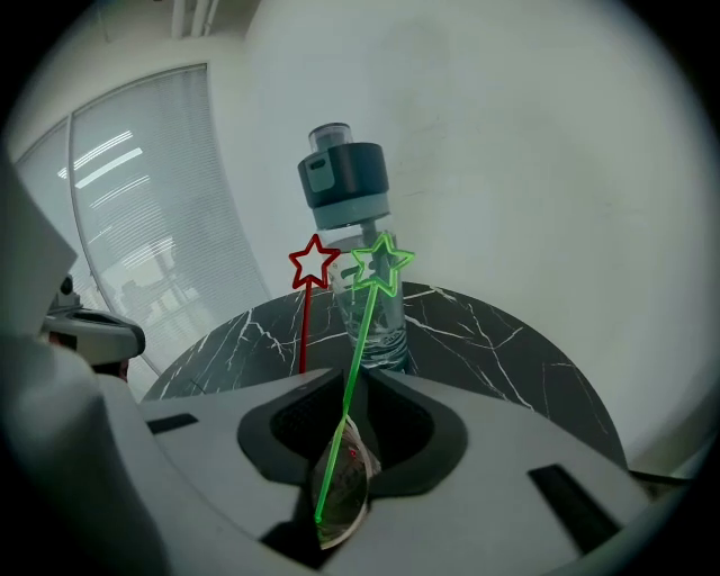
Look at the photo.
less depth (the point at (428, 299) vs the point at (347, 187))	point at (347, 187)
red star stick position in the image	(313, 262)
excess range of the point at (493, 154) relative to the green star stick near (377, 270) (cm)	8.3
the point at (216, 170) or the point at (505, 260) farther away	point at (216, 170)
